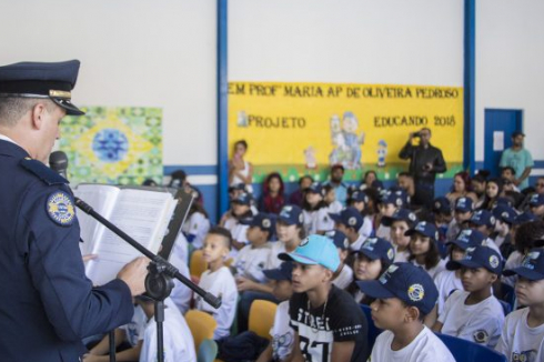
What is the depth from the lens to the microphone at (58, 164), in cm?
229.7
